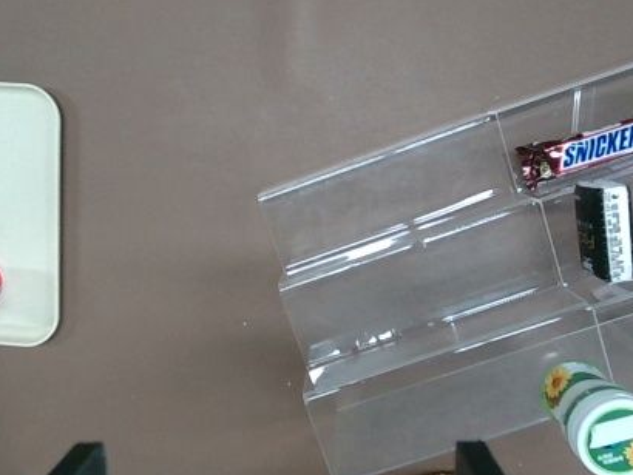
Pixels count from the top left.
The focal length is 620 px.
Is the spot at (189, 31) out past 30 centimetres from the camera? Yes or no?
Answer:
Yes.
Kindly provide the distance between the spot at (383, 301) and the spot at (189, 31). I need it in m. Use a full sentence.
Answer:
The distance separating the spot at (383, 301) and the spot at (189, 31) is roughly 0.32 metres.
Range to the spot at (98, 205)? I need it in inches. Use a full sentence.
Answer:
The range from the camera to the spot at (98, 205) is 24 inches.
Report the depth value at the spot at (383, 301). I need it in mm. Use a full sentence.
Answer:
Seen from the camera, the spot at (383, 301) lies at a depth of 596 millimetres.
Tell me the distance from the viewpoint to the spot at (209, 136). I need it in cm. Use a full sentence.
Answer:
The spot at (209, 136) is at a depth of 59 centimetres.
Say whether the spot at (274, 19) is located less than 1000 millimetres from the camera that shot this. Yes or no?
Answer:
Yes.
